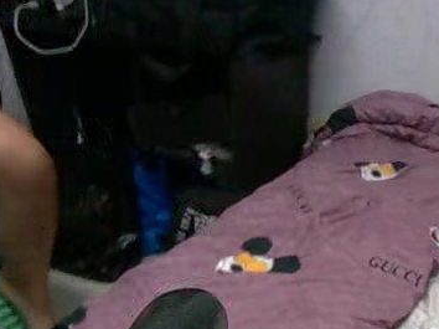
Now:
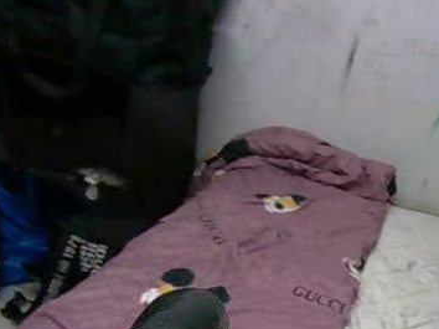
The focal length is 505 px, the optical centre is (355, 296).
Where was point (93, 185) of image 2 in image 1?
[206, 160]
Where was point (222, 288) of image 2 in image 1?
[295, 257]
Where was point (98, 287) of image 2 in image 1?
[179, 255]
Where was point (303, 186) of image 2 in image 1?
[408, 153]
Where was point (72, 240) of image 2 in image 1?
[187, 212]
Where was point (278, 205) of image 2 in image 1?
[375, 173]
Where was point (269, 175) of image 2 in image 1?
[374, 143]
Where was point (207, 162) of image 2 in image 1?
[316, 132]
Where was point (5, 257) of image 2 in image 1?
[145, 229]
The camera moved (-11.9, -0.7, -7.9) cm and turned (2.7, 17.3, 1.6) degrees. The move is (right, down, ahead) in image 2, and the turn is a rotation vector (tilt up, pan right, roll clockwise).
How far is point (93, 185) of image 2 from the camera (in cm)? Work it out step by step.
Match in image 1: (206, 160)
Lens distortion: small
With the camera's turn undone = (206, 160) rotated by (-2.7, -17.3, -1.6) degrees = (17, 174)
Disparity in x = 17 − 93 = -76 px
Pixels from centre = 17 − 355 = -338 px
Depth = (focal length × move right − pixels from centre × move ahead) ÷ disparity = (505 × (-11.9) − (-338) × (-7.9)) ÷ (-76) = (-6009.5 − 2670.2) ÷ (-76) = -8679.7 ÷ (-76) = 114.2 cm
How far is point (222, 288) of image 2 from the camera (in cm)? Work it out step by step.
Match in image 1: (295, 257)
Lens distortion: small
With the camera's turn undone = (295, 257) rotated by (-2.7, -17.3, -1.6) degrees = (129, 283)
Disparity in x = 129 − 222 = -93 px
Pixels from centre = 129 − 355 = -226 px
Depth = (focal length × move right − pixels from centre × move ahead) ÷ disparity = (505 × (-11.9) − (-226) × (-7.9)) ÷ (-93) = (-6009.5 − 1785.4) ÷ (-93) = -7794.9 ÷ (-93) = 83.8 cm
